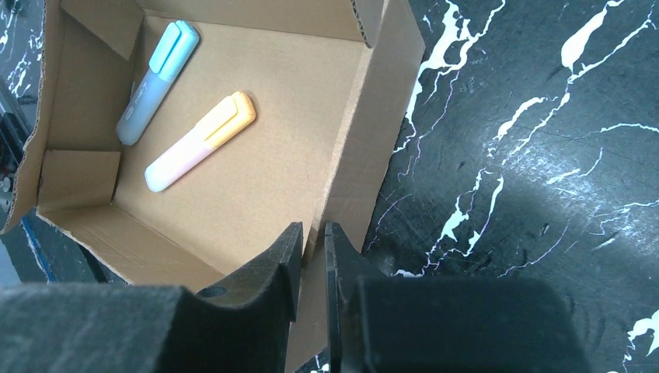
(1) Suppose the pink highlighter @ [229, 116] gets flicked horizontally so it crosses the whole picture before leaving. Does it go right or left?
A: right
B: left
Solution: A
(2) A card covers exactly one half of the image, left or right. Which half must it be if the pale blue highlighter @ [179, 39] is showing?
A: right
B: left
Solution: A
